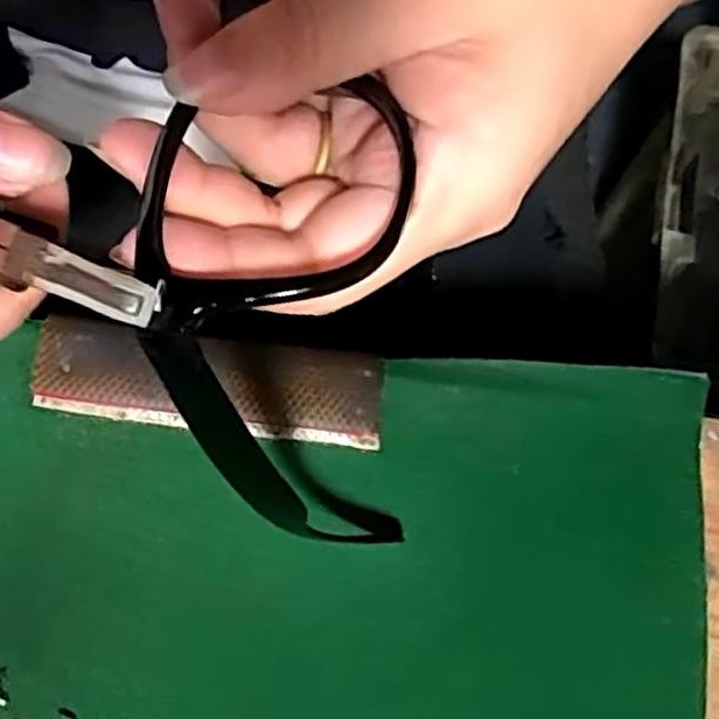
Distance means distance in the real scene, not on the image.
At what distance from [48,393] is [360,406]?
106 mm

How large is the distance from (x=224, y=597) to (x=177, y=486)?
0.039 metres

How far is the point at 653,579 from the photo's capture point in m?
0.286

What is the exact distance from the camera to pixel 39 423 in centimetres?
26.9

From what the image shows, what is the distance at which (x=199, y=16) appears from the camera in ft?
0.564

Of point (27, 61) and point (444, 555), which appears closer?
point (444, 555)

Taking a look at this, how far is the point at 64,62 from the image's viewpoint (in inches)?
13.02

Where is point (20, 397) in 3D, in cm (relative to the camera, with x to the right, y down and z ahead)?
(-11.8, 1.3, 27.1)

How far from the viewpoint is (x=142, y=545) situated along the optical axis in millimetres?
265

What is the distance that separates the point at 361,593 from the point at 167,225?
15.8 cm

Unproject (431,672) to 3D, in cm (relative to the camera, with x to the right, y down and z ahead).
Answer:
(2.0, 10.0, 27.1)

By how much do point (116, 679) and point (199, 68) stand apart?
0.185 metres

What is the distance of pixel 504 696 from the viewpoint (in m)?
0.271

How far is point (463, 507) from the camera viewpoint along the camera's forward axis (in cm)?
28.8

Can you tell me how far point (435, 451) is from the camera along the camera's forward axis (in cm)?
29.0

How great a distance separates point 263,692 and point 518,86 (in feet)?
0.628

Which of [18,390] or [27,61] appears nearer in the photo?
[18,390]

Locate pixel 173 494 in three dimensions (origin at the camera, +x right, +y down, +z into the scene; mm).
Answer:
(-64, 46, 272)

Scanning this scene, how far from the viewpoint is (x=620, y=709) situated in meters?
0.273
